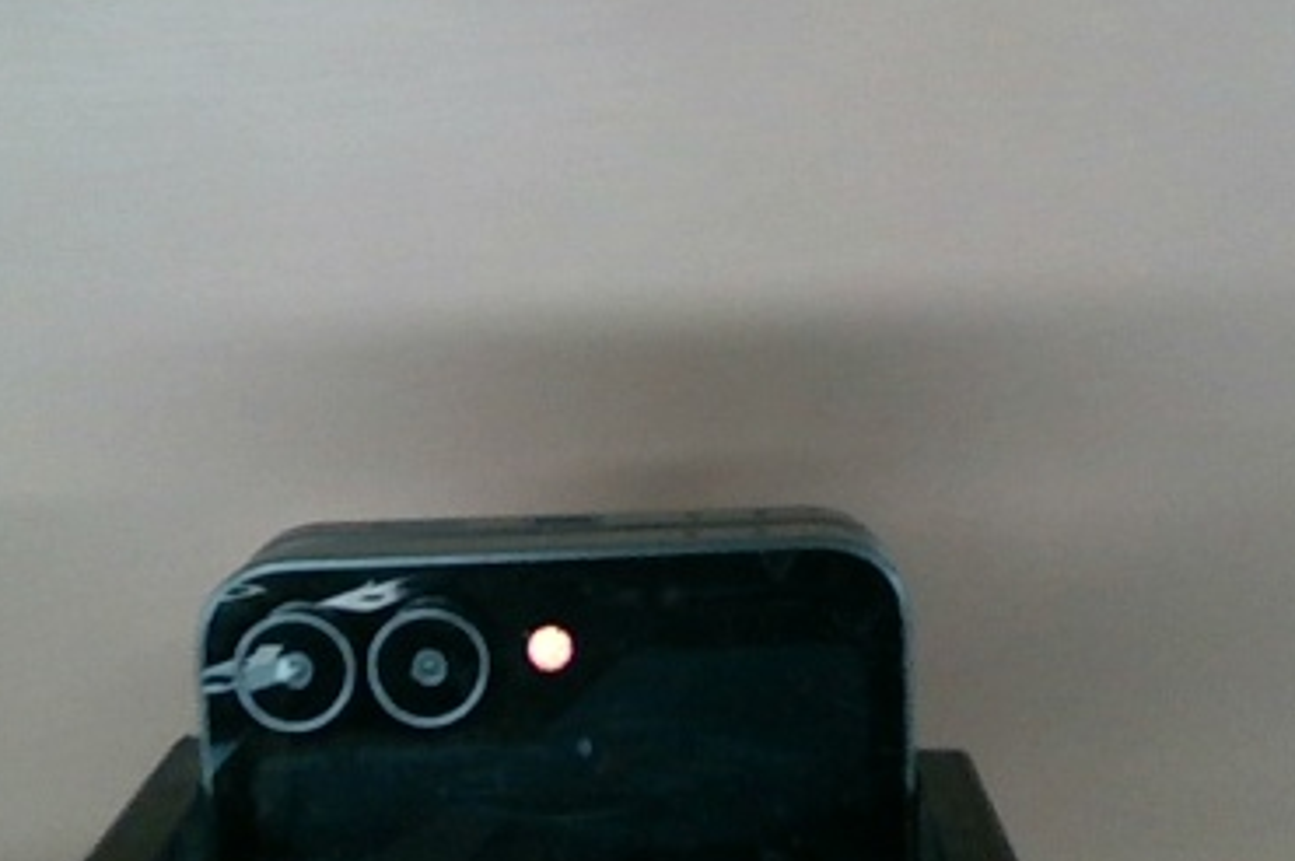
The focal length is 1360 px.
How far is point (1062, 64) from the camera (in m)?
0.262
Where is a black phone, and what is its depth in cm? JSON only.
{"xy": [558, 778], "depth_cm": 13.9}
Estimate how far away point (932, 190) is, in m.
0.262
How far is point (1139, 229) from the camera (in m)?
0.267
